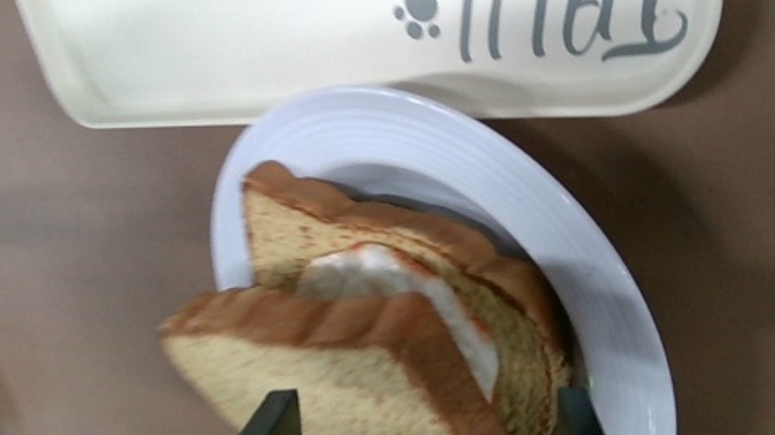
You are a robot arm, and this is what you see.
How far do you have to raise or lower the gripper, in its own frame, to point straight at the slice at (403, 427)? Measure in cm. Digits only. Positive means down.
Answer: 2.0
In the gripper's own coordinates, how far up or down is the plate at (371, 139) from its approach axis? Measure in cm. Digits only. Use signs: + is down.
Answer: -6.8
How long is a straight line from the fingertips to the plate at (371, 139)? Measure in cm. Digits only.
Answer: 10.0
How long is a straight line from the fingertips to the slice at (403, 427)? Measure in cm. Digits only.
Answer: 3.7
